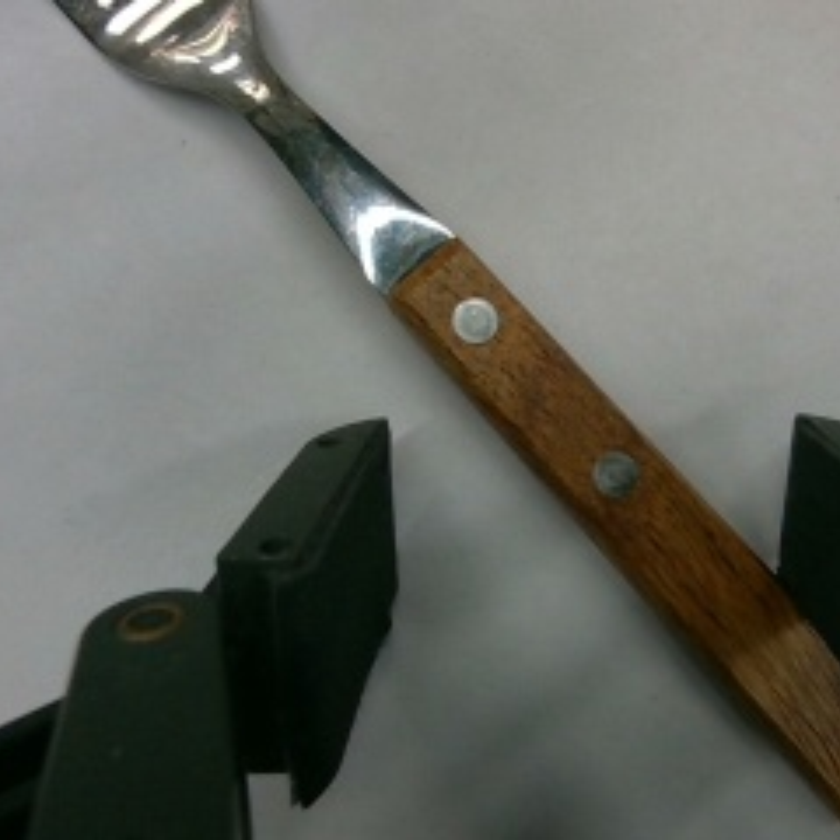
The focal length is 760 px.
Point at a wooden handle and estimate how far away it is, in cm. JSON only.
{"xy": [663, 533], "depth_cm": 9.9}
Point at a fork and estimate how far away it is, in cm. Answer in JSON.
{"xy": [183, 43], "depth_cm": 10.9}
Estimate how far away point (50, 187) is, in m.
0.11
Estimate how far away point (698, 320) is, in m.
0.11
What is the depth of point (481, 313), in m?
0.10
